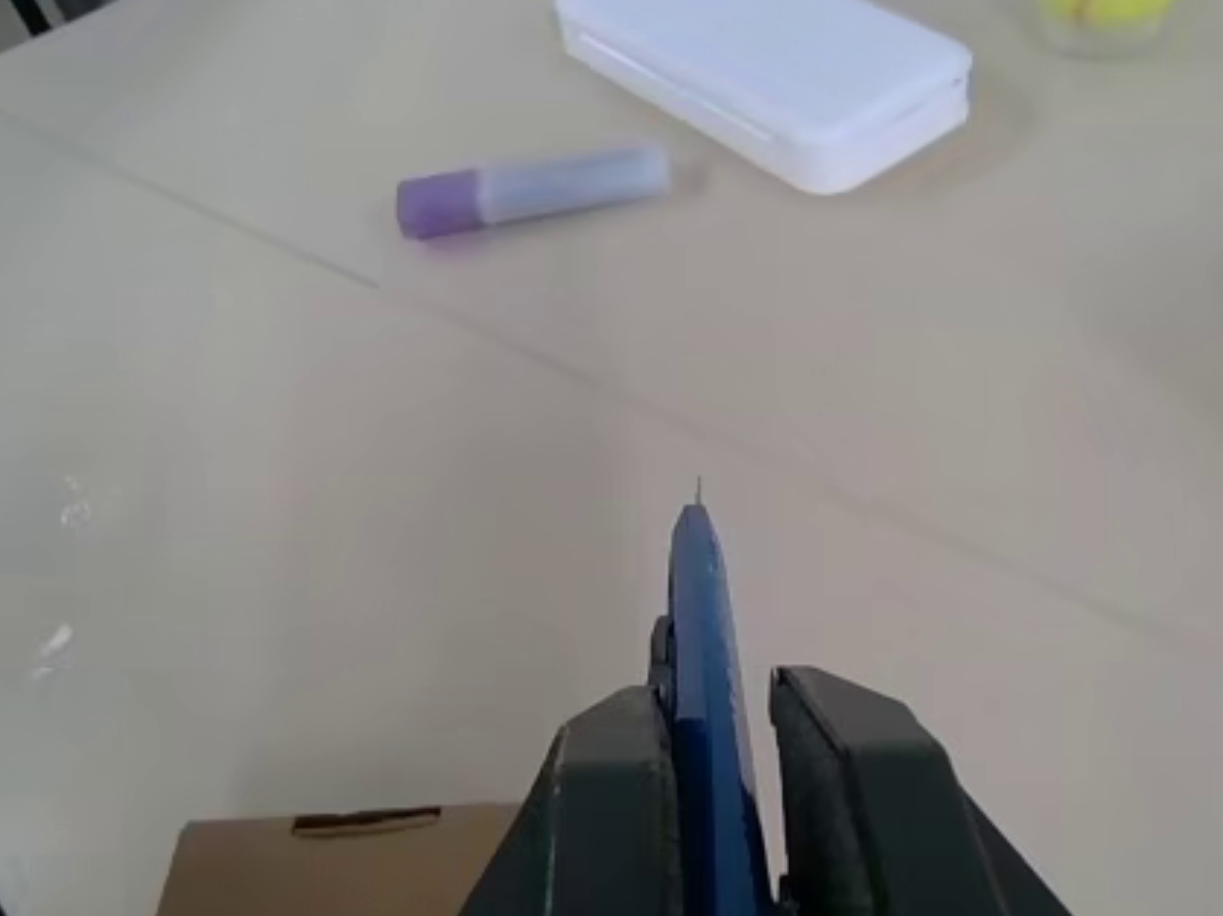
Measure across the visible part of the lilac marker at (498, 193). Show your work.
Real size ≈ 10.9 cm
Edge pixels: (397, 212), (667, 163)
Apparent size = √((667 - 397)² + (212 - 163)²) = 274 px
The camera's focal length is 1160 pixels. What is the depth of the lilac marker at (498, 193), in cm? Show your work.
Depth = focal length × real size / apparent size = 1160 × 10.9 / 274 = 46.1 cm
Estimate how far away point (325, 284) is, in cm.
46.1
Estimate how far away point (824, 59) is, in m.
0.458
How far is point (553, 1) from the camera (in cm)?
57.4
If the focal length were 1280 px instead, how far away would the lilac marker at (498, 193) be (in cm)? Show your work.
Depth = focal length × real size / apparent size = 1280 × 10.9 / 274 = 50.9 cm
